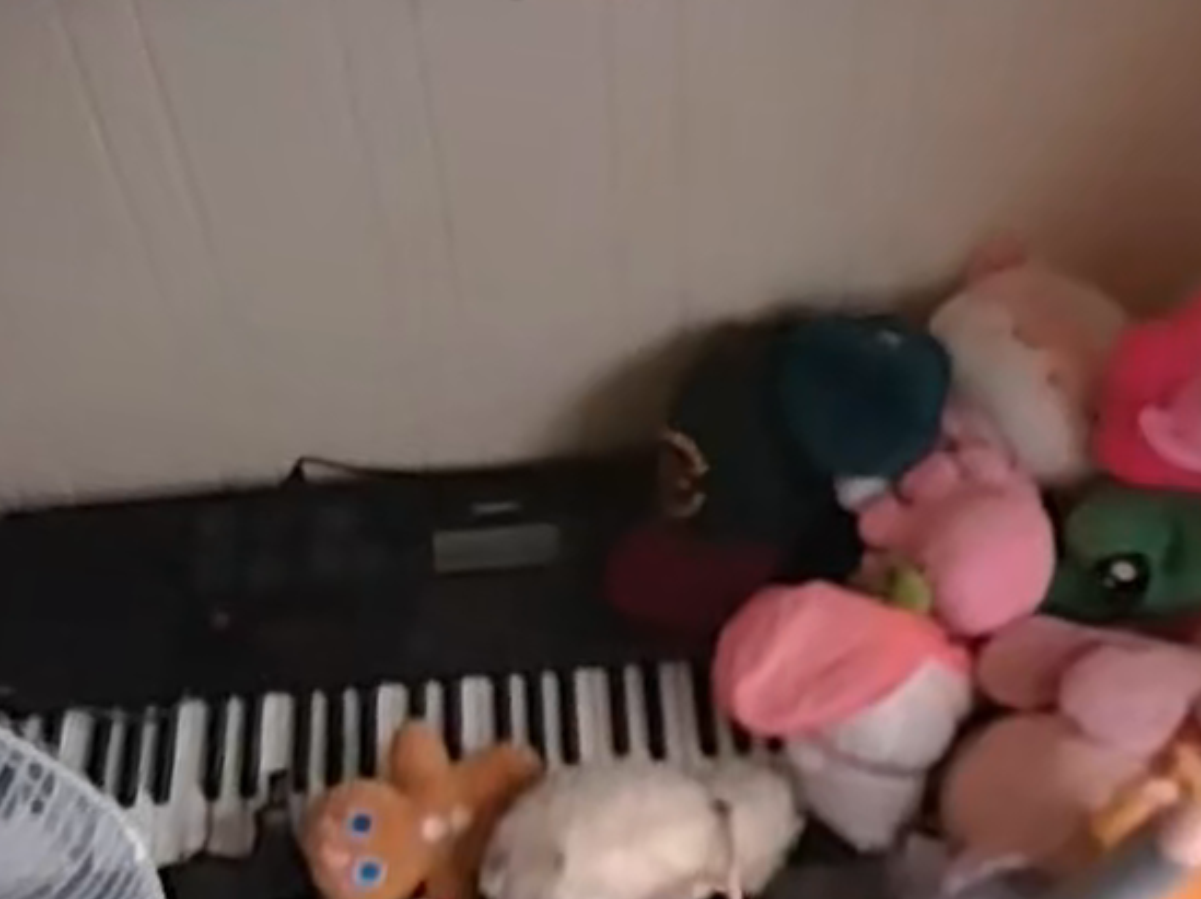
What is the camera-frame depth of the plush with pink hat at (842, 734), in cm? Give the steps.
Edge pixels: (724, 627), (924, 794)
True span across the view ≈ 19.1 cm
Span in pixels = sqrt((924 - 724)^2 + (794 - 627)^2) = 261 px
Focal length ≈ 1720 px
Distance = focal length * true span / span in pixels = 1720 * 19.1 / 261 = 125.9 cm
